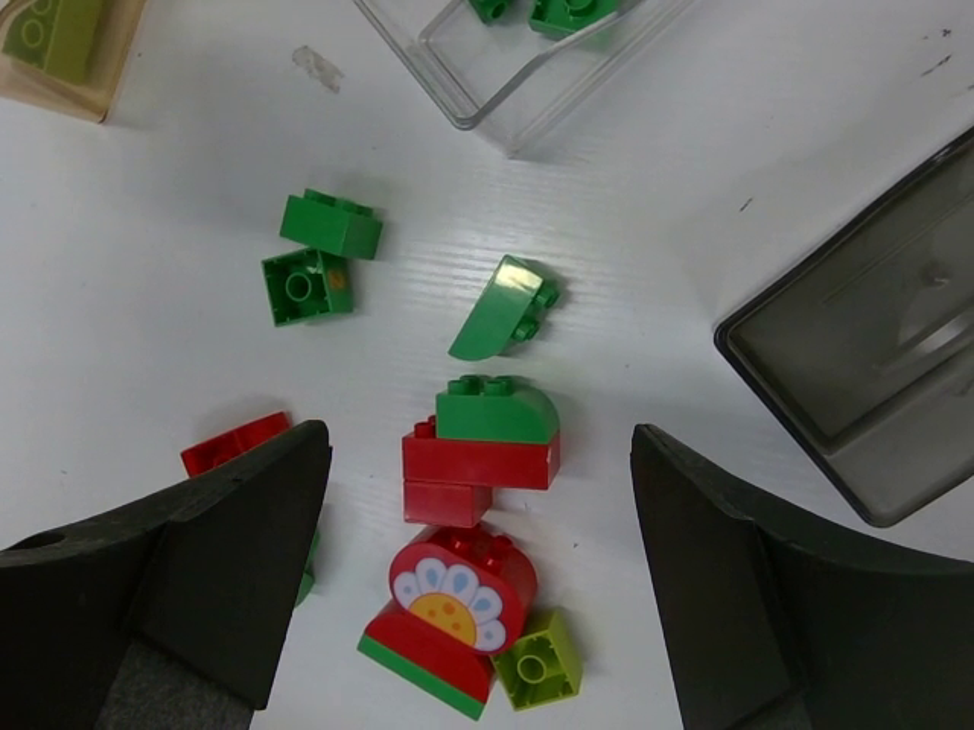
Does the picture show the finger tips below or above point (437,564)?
above
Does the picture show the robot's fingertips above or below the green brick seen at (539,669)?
above
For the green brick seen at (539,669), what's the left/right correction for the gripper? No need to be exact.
2 cm right
